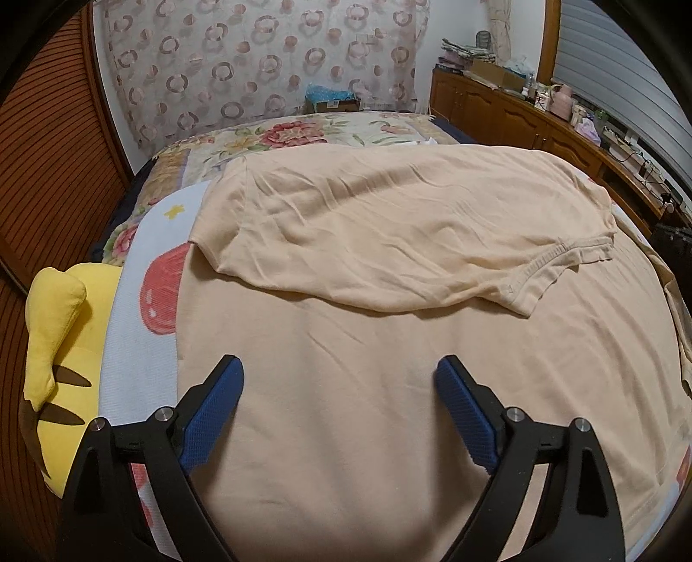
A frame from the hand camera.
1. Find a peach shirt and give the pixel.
[389, 268]
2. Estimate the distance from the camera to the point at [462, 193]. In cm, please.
The camera is 19.6 cm from the point at [462, 193].
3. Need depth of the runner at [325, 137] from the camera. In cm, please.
No runner in view, so I can't say.
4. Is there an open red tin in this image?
No.
